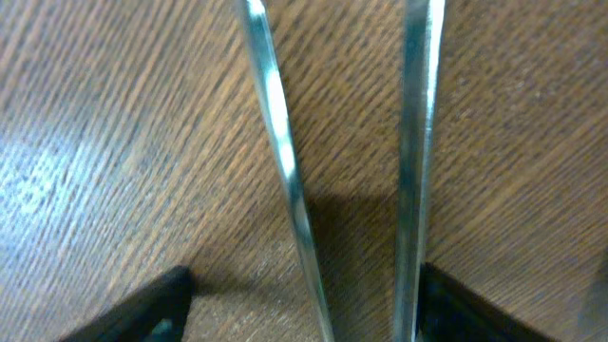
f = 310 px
Prompt: Looking at this photo, what's the depth of the shiny metal spoon seen at [258, 37]?
Response: The camera is separated from the shiny metal spoon seen at [258, 37] by 0.069m.

Prompt: By how much, and which way, is the shiny metal spoon seen at [258, 37] off to the side of the gripper?
Response: Lining my fingers up with the shiny metal spoon seen at [258, 37] takes a sideways move of 0.009m left.

Prompt: how about the shiny metal spoon seen at [258, 37], up or down from the gripper's centerline in the gripper cam?
Response: Aiming the end effector at the shiny metal spoon seen at [258, 37] requires, in the camera image, a move up.

